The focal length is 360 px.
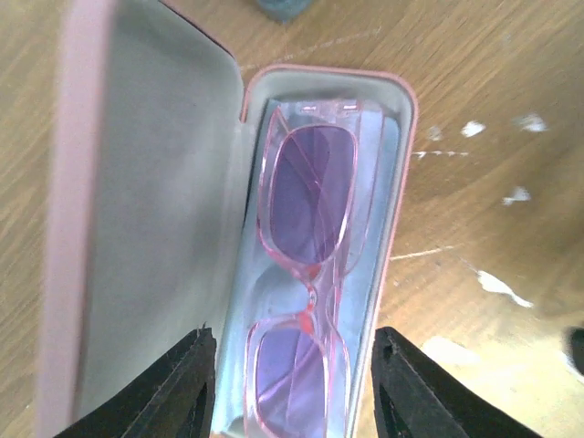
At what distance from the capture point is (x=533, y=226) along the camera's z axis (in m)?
0.137

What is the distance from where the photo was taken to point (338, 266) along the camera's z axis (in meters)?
0.150

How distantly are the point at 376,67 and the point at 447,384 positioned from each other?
125mm

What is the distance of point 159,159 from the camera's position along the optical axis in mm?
121

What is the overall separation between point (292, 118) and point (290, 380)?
11.1 centimetres

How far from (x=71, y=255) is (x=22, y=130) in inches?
5.66

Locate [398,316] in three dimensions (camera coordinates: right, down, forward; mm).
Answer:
(46, 40, 152)

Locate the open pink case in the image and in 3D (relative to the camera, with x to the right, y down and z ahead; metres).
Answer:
(146, 182), at (-0.047, -0.013, 0.117)

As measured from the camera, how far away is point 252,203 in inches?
6.03

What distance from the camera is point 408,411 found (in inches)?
2.85

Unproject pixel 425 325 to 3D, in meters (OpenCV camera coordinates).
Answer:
(0.057, 0.043, 0.150)

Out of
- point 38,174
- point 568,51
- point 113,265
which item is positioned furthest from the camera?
point 38,174

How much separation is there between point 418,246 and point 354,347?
0.050 m

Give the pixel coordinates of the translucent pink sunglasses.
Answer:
[306, 274]

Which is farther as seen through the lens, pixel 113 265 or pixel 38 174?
pixel 38 174

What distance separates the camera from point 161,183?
0.124 meters

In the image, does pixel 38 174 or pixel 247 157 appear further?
pixel 38 174

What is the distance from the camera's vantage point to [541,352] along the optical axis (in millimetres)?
140

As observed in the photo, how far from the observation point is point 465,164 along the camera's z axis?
5.55 inches
